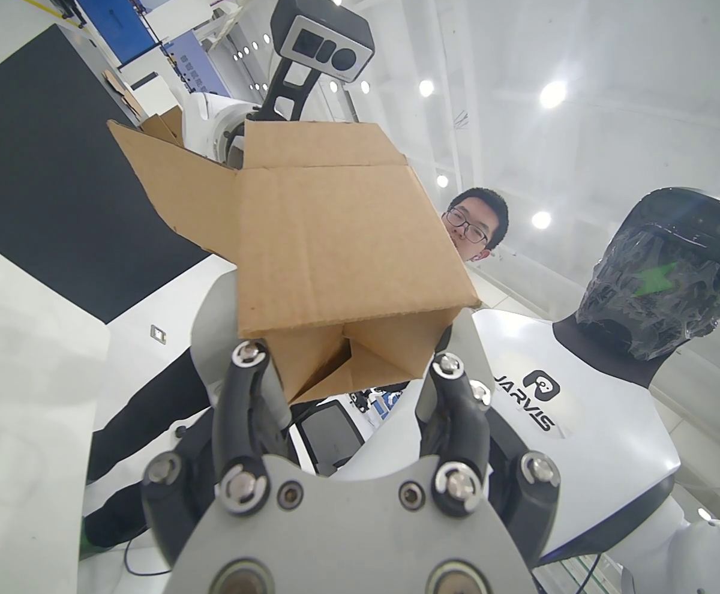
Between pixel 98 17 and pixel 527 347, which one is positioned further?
pixel 98 17

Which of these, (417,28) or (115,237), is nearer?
(115,237)

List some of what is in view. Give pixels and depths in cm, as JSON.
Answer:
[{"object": "carton", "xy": [340, 245], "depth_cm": 9.5}]

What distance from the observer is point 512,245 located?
450.9 centimetres

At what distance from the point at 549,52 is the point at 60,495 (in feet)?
13.884

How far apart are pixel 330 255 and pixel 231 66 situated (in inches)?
329.72

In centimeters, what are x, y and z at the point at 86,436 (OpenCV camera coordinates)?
(-39.4, 20.2, 38.1)

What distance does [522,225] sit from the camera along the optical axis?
13.652 ft

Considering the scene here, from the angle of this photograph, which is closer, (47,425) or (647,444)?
(647,444)

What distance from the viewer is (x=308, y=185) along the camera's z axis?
0.356 ft

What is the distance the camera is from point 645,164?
2607 millimetres

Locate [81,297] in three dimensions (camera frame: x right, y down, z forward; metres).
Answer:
(-0.948, 0.001, 0.910)

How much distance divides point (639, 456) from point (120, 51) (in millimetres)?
7159

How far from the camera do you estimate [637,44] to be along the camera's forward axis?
2101 millimetres

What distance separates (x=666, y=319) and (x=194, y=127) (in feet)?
1.875

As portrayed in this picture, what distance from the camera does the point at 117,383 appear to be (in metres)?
1.295

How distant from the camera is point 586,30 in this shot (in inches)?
91.47

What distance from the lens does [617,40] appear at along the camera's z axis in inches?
86.41
